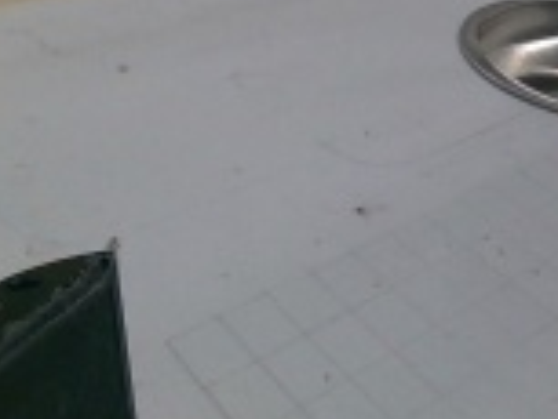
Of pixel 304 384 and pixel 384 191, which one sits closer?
pixel 304 384

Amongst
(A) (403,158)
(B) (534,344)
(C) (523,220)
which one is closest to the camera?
(B) (534,344)

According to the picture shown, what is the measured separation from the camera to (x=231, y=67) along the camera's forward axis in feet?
1.39

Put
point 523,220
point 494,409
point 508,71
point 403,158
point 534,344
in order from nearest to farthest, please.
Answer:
point 494,409 → point 534,344 → point 523,220 → point 403,158 → point 508,71

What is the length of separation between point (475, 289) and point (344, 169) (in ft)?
0.29

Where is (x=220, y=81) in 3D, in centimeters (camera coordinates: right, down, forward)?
(-2.7, -6.3, 40.9)

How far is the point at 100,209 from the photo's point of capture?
1.066 ft

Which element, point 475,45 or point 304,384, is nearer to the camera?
point 304,384

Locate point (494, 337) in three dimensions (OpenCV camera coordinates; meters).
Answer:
(0.076, 0.045, 0.272)

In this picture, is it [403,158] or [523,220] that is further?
[403,158]

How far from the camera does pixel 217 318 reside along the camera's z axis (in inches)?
10.95

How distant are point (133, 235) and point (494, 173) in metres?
0.16

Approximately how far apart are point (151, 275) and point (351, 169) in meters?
0.10

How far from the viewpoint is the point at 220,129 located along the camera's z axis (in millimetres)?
374

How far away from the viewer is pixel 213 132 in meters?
0.37

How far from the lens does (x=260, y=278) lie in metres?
0.29

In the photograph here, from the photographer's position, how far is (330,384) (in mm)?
254

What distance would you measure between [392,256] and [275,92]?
0.431 feet

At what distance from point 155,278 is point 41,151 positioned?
9.8 cm

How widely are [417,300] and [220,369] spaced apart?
76 mm

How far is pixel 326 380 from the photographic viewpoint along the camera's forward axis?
0.26 meters

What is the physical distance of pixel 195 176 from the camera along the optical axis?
34.4cm

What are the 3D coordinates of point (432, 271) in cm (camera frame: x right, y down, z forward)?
(5.9, 2.4, 29.9)
